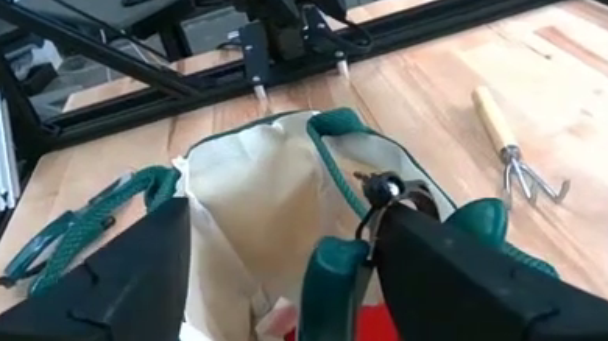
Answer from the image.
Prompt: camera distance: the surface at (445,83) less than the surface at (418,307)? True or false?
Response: False.

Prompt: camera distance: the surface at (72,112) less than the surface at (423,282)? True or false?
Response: False.

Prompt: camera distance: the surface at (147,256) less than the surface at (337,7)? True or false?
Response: True.

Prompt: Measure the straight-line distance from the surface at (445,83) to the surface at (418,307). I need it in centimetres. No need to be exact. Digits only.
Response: 51

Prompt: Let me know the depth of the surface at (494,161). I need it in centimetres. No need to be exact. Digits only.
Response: 45

